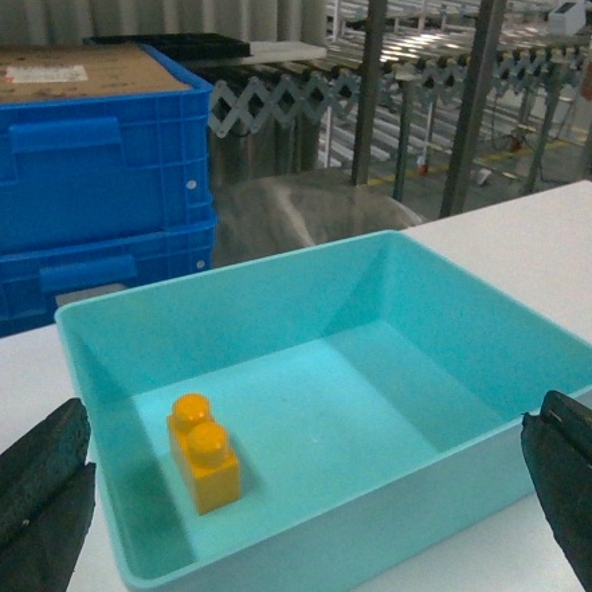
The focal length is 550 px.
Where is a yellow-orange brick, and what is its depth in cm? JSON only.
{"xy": [204, 450], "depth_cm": 34.6}
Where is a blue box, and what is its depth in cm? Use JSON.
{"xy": [364, 392], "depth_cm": 47.9}
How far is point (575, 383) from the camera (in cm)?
38.1
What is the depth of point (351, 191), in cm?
162.7
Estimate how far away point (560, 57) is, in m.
2.273
